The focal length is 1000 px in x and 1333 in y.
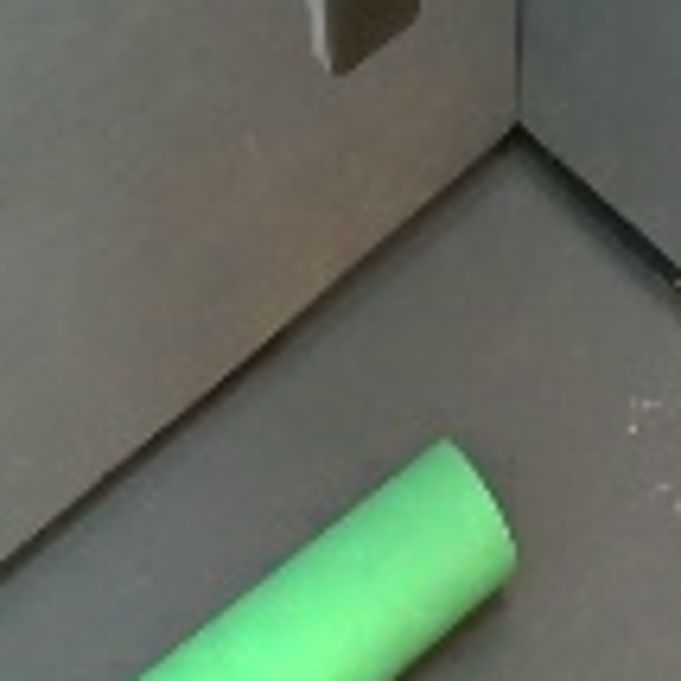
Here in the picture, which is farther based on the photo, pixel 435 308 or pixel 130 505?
pixel 435 308

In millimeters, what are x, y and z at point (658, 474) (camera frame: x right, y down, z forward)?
(108, 34, 328)

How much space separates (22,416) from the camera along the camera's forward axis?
335 millimetres

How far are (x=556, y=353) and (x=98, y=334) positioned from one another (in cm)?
15.8

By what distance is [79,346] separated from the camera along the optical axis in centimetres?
34.3

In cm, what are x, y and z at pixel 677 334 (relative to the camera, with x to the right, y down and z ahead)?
(12.5, -0.2, 35.8)

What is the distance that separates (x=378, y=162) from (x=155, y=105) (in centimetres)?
8.3

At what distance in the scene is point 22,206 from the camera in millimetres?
336

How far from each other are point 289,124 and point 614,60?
128 mm

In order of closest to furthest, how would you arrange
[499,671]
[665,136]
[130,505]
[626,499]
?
1. [499,671]
2. [626,499]
3. [130,505]
4. [665,136]

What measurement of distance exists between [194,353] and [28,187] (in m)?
0.065

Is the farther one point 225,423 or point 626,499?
point 225,423

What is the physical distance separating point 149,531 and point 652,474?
0.555 feet

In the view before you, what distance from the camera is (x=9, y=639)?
1.073 feet

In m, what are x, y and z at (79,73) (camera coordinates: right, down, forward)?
(-0.083, -0.065, 0.343)

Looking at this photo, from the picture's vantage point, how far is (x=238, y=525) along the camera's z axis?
0.338 meters

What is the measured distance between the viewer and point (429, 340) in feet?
1.211

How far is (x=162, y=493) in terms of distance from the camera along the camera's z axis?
348 mm

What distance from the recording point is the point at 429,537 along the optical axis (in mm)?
294

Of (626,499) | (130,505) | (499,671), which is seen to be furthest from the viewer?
(130,505)

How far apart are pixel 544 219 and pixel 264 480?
13.7cm

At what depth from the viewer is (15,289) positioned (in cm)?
33.5

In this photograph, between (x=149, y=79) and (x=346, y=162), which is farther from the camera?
(x=346, y=162)
